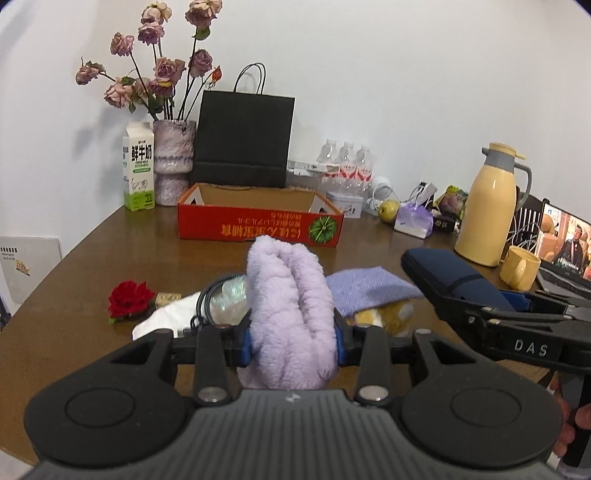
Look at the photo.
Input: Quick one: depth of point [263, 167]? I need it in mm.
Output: 734
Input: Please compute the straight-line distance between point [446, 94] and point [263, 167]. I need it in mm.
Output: 803
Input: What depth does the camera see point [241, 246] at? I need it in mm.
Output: 518
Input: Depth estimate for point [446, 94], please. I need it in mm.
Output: 855
